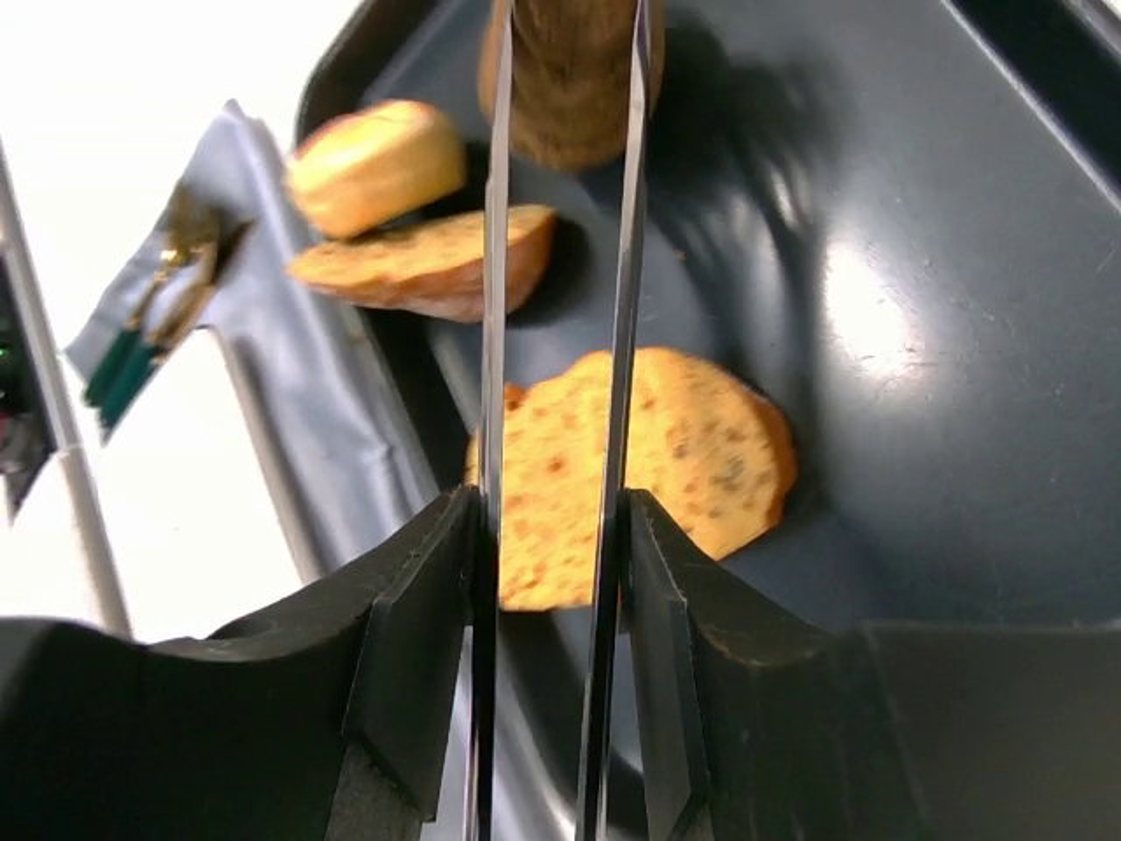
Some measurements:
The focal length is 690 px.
Tap the bread slice near (382, 162) on its left side, camera view. Does the bread slice near (382, 162) end up closer or farther, relative to the round slice near (710, 451)?
Answer: closer
Shifting my gaze from the round slice near (710, 451) to the bread slice near (382, 162) in this shot, do my eyes move right or left?
Answer: left
Sweeping upward from the bottom border of the picture, would the round slice near (710, 451) be reached before the bread slice near (382, 162)?
Answer: yes
